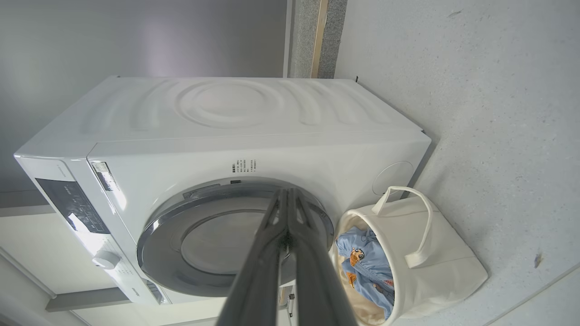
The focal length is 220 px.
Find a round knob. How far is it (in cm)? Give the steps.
Position in the image: (105, 258)
Opposite edges: (95, 254), (115, 264)
Apparent span = √((115 - 95)² + (264 - 254)²) = 22 px
Real span ≈ 5.4 cm
Distance = focal length · real span / apparent span = 220 · 5.4 / 22 = 54.0 cm
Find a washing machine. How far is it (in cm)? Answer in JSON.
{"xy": [160, 164], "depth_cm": 40.2}
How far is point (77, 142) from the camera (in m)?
0.388
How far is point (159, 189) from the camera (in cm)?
43.6
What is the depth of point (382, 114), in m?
0.593
